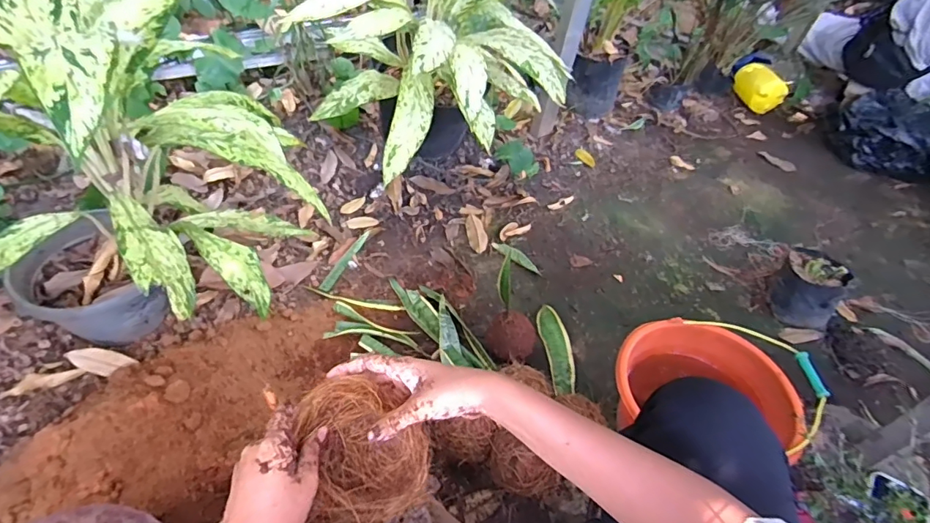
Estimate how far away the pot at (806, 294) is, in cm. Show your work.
Endpoints: (826, 254), (785, 325)
Physical span: about 18.8 cm
Span in pixels = sqrt((826 - 785)^2 + (325 - 254)^2) = 82 px
Focal length: about 490 px
Distance from the camera = focal length * physical span / span in pixels = 490 * 18.8 / 82 = 112.3 cm
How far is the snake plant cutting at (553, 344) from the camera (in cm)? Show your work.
Endpoints: (544, 304), (570, 393)
Physical span: about 19.3 cm
Span in pixels = sqrt((570 - 544)^2 + (393 - 304)^2) = 93 px
Distance from the camera = focal length * physical span / span in pixels = 490 * 19.3 / 93 = 101.7 cm
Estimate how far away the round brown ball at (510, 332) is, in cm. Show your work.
Endpoints: (484, 335), (537, 335)
Physical span: about 10.7 cm
Span in pixels = 537 - 484 = 53 px
Distance from the camera = focal length * physical span / span in pixels = 490 * 10.7 / 53 = 98.9 cm
